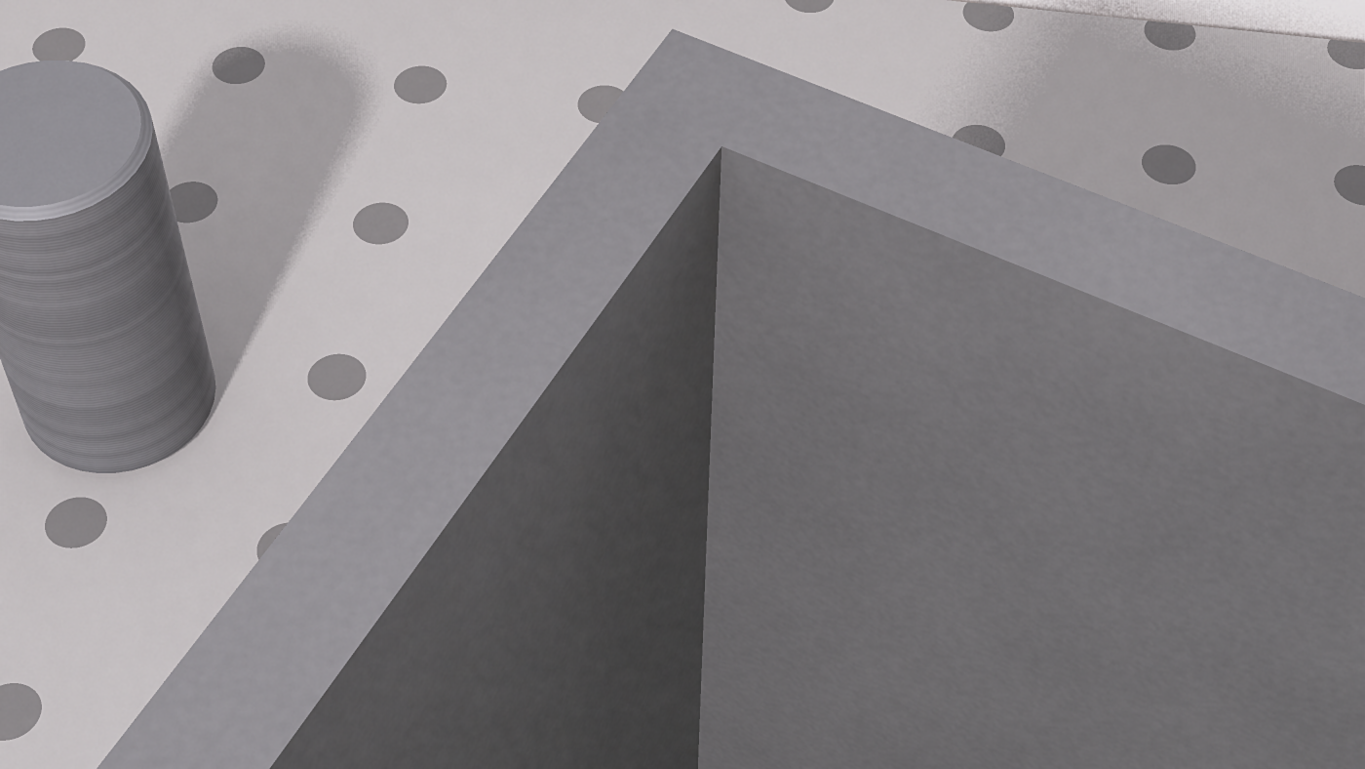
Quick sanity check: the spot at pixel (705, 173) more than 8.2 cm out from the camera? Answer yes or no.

yes

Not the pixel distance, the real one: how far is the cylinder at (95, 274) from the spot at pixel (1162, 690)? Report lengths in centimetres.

18.3 cm

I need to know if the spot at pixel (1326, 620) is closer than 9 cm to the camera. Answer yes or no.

no

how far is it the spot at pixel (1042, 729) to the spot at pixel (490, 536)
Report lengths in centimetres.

6.9 cm

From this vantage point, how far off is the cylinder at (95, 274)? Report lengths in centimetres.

32.0 cm

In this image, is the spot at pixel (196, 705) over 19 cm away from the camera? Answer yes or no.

no

